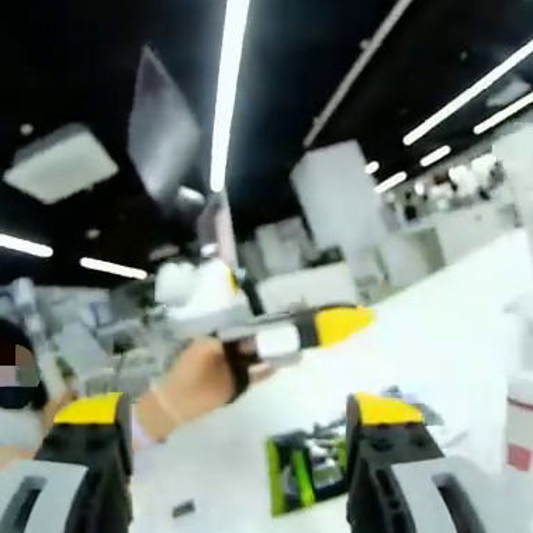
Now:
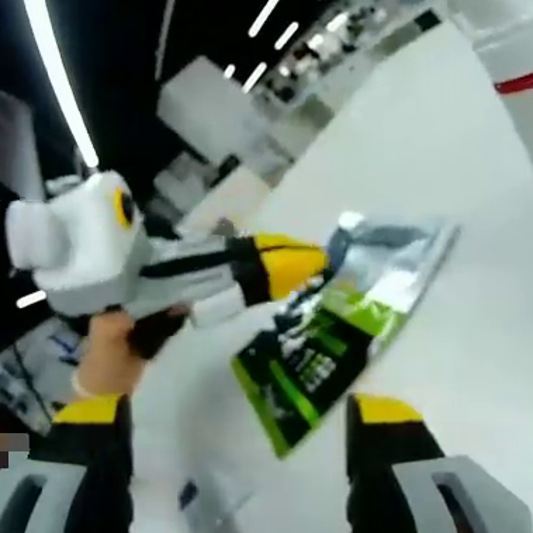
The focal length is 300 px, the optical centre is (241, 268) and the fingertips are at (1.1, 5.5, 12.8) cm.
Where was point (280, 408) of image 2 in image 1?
[289, 487]
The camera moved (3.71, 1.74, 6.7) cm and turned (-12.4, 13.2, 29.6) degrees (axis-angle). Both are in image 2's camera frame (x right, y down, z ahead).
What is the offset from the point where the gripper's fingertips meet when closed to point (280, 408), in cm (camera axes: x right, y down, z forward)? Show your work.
In image 1: (289, 487)
Lens distortion: too large to triangulate
Estimated depth ≈ 15.8 cm
Right of the camera ≈ 2.3 cm
Down from the camera ≈ 8.1 cm
From the fingertips = (right, down, depth) - fingertips = (2.3, 8.1, 15.8) - (1.1, 5.5, 12.8) = (1.2, 2.6, 3.0) cm
If I closed now, would that point be between the fingertips? no
